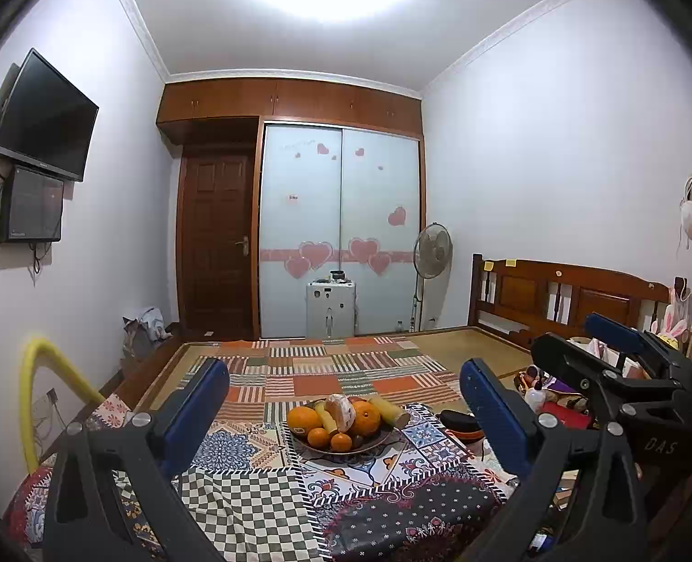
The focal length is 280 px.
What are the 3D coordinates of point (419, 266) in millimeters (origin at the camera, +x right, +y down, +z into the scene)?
(543, -109, 2015)

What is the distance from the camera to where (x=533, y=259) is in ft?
4.402

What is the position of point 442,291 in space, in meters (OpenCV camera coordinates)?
(0.828, 0.088, 2.306)

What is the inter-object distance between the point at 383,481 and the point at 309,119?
2.540 m

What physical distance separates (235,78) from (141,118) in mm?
931

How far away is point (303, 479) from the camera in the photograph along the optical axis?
1.133 ft

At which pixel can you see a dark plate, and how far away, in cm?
[368,445], 41.6 cm

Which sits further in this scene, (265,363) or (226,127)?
(226,127)

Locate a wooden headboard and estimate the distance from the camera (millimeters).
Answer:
(573, 297), 1063 millimeters

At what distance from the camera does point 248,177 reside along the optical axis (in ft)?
8.808

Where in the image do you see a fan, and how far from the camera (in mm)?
[432, 251], 2025 mm

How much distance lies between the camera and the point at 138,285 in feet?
6.043

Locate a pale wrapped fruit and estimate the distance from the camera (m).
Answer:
(341, 411), 0.428 m

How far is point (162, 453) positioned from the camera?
6.1cm

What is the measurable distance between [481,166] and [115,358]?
289.2 centimetres

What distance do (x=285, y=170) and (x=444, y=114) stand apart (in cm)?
150.0

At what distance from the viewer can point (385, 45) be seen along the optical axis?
5.378 ft

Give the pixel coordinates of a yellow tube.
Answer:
(27,387)

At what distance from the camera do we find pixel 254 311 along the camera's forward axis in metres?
2.246

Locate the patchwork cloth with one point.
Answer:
[254, 497]

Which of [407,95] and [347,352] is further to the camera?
[407,95]

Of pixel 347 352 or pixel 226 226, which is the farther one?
pixel 226 226

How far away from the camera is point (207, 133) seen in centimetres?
225.3
